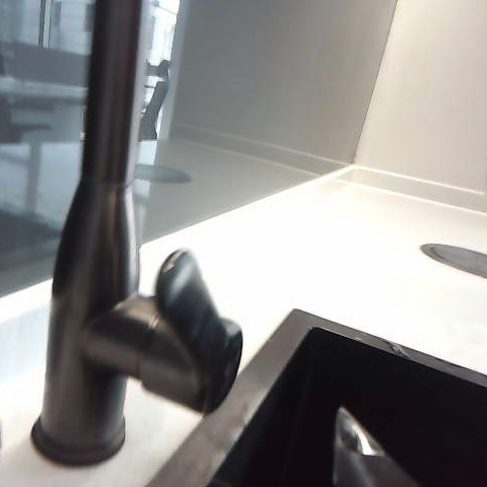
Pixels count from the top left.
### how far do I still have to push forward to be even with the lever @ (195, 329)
Roughly 5.2 centimetres.

